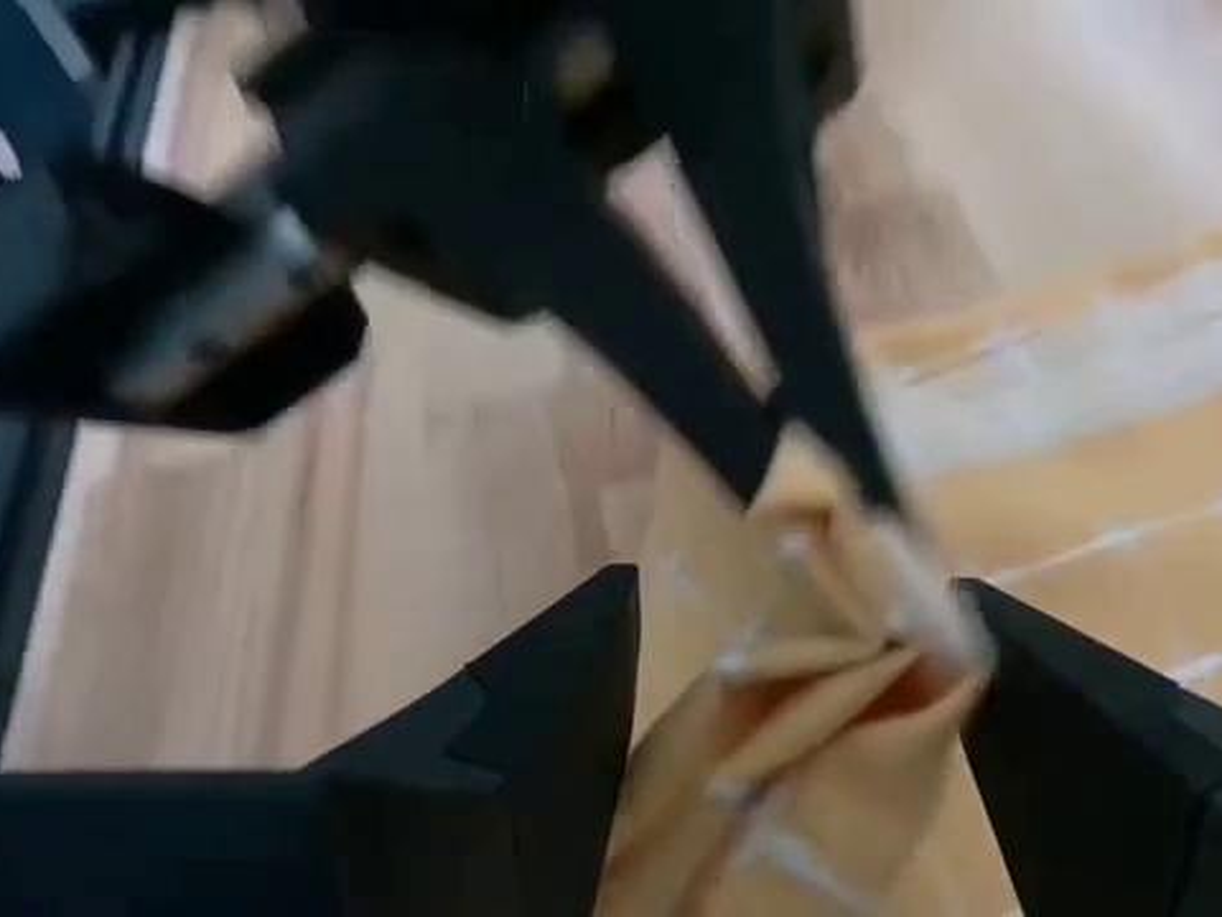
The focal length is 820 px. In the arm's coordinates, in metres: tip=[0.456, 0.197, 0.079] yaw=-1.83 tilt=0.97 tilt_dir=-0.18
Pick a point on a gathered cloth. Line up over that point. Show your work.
Gathered cloth: at (831, 640)
Spot straight below the gripper: (792, 601)
Offset right in the picture ≈ 0.004 m
Offset up in the picture ≈ -0.011 m
Picture right, in the arm's axes = (cos(yaw), sin(yaw)) = (cos(-1.83), sin(-1.83)) = (-0.256, -0.967)
Picture up, in the arm's axes = (-sin(yaw), cos(yaw)) = (0.967, -0.256)
Move = offset right × picture right + offset up × picture up = 0.004 × (-0.256, -0.967) + (-0.011) × (0.967, -0.256) = (-0.012, -0.001) m
New position = tip + move = (0.456, 0.197) + (-0.012, -0.001) = (0.444, 0.196) m
Distance to move = √((-0.012)² + (-0.001)²) = 0.012 m
Already lined up (within 0.02 m)? 0.012 < 0.02, so yes
